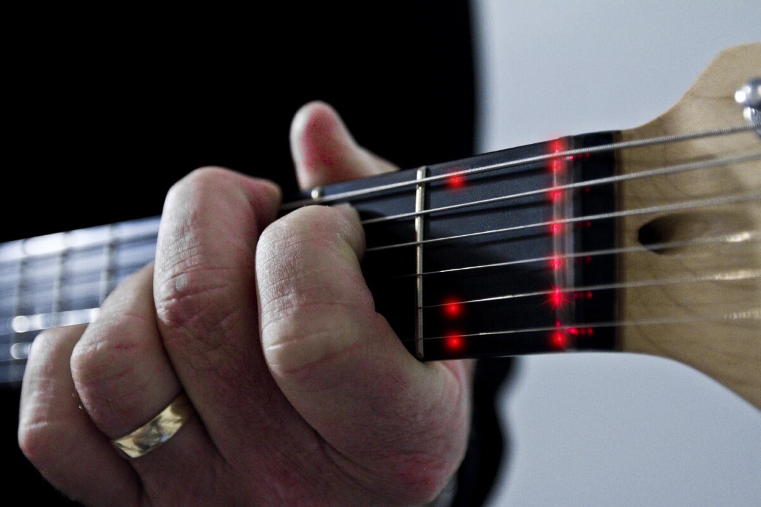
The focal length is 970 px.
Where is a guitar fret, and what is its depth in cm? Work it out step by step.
Position in the image: (419, 262)
Endpoints: (419, 357), (421, 167)
Apparent size = √((421 - 419)² + (357 - 167)²) = 190 px
Physical size ≈ 4.2 cm
Depth = focal length × physical size / apparent size = 970 × 4.2 / 190 = 21.4 cm
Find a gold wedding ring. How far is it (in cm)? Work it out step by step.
Position in the image: (156, 429)
Endpoints: (123, 452), (191, 404)
Apparent size = √((191 - 123)² + (452 - 404)²) = 83 px
Physical size ≈ 2.0 cm
Depth = focal length × physical size / apparent size = 970 × 2.0 / 83 = 23.4 cm
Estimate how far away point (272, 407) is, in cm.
21.9
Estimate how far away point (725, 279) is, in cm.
18.5
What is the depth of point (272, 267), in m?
0.20
